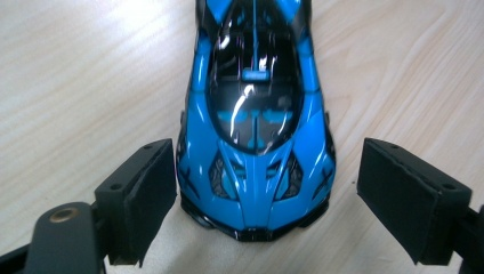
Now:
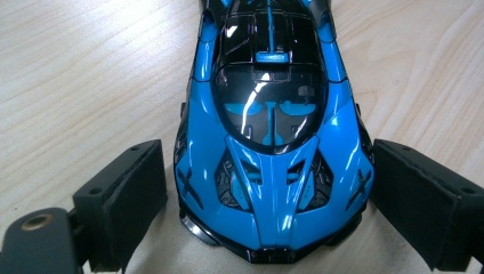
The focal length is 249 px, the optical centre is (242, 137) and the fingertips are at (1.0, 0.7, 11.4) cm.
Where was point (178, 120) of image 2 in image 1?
[179, 124]
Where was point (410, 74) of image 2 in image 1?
[381, 81]
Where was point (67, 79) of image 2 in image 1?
[80, 85]
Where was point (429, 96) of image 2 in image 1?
[396, 100]
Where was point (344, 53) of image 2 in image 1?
[324, 61]
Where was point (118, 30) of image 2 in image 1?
[122, 38]
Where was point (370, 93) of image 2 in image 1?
[345, 97]
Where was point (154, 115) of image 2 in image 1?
[157, 118]
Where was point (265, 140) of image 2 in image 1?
[250, 143]
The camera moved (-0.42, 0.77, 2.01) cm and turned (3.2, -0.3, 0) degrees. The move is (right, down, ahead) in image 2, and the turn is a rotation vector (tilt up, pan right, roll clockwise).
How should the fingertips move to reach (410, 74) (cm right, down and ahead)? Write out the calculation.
In image 1: (381, 81)
Lens distortion: small
Without the rotation = (381, 81) rotated by (-3.2, 0.3, 0) degrees = (381, 95)
Parallax in x = 381 - 410 = -29 px
Pixels from centre = 381 - 242 = 139 px
Depth = (focal length * move right - pixels from centre * move ahead) / parallax = (249 * (-0.42) - 139 * 2.01) / (-29) = (-104.58 - 279.39) / (-29) = -383.97 / (-29) = 13.2 cm
Right of the camera = (x - centre x) * depth / focal length = (410 - 242) * 13.2 / 249 = 8.9 cm
Down from the camera = (y - centre y) * depth / focal length = (74 - 137) * 13.2 / 249 = -3.3 cm
From the fingertips = (right, down, depth) - fingertips = (8.9, -3.3, 13.2) - (1.0, 0.7, 11.4) = (7.9, -4.0, 1.8) cm
Between the fingers? no
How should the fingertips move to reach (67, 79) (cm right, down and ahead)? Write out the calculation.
In image 1: (80, 85)
Lens distortion: small
Without the rotation = (80, 85) rotated by (-3.2, 0.3, 0) degrees = (83, 100)
Parallax in y = 100 - 79 = 21 px
Pixels from centre = 100 - 137 = -37 px
Depth = (focal length * move down - pixels from centre * move ahead) / parallax = (249 * 0.77 - (-37) * 2.01) / 21 = (191.73 - (-74.37)) / 21 = 266.1 / 21 = 12.7 cm
Right of the camera = (x - centre x) * depth / focal length = (67 - 242) * 12.7 / 249 = -8.9 cm
Down from the camera = (y - centre y) * depth / focal length = (79 - 137) * 12.7 / 249 = -3.0 cm
From the fingertips = (right, down, depth) - fingertips = (-8.9, -3.0, 12.7) - (1.0, 0.7, 11.4) = (-9.9, -3.7, 1.3) cm
Between the fingers? no
